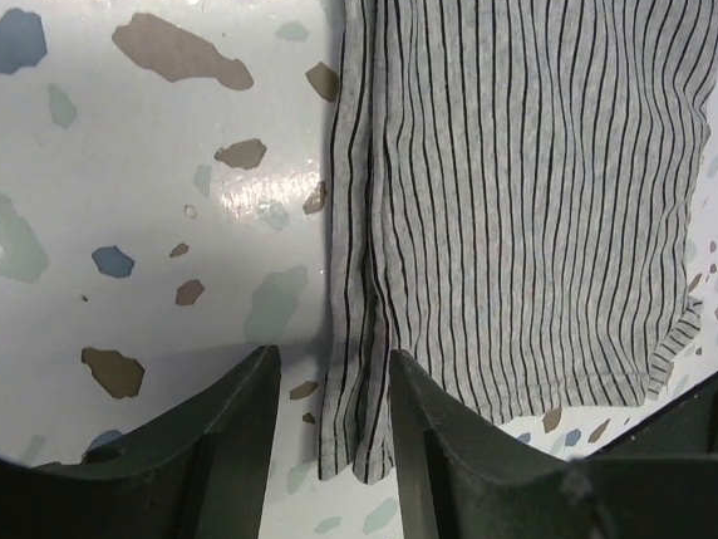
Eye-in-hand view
Query: Say how far the spot at 11,450 is from the spot at 707,205.
A. 19.4 cm
B. 11.8 cm
C. 32.2 cm
Result: C. 32.2 cm
Query: the spot at 57,328 further than 6.2 cm from cam
A. No
B. Yes
Result: B. Yes
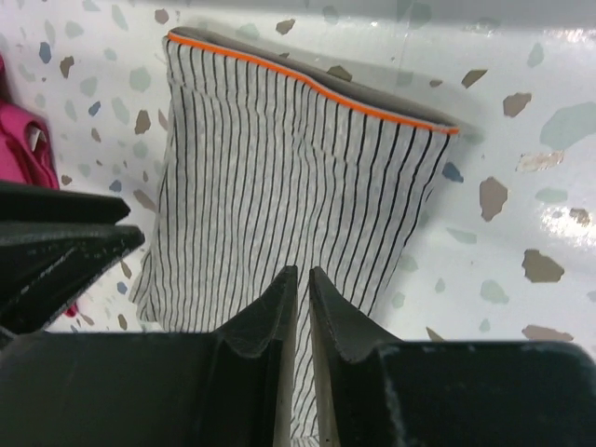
Query: Say how far the spot at 365,99 is from the spot at 382,176.
A. 0.9 cm
B. 1.8 cm
C. 3.7 cm
Result: C. 3.7 cm
Query: the spot at 180,53 further than 8 cm from cam
A. Yes
B. No
Result: A. Yes
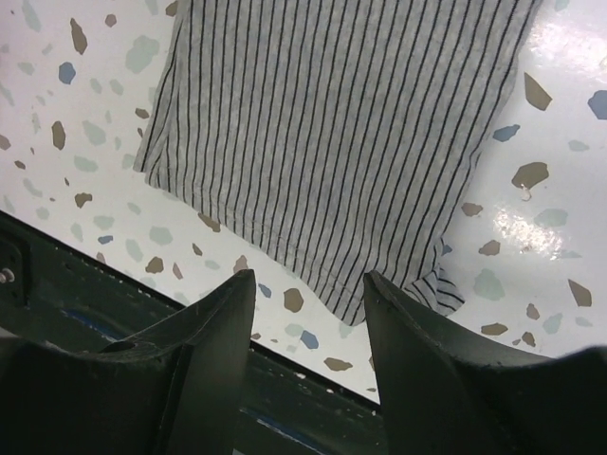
Query: Say how far the spot at 255,46 is from the spot at 432,391.
A. 37.7 cm
B. 74.6 cm
C. 19.1 cm
Result: C. 19.1 cm
Query: the spot at 423,94 further than 29 cm from cam
A. Yes
B. No
Result: B. No
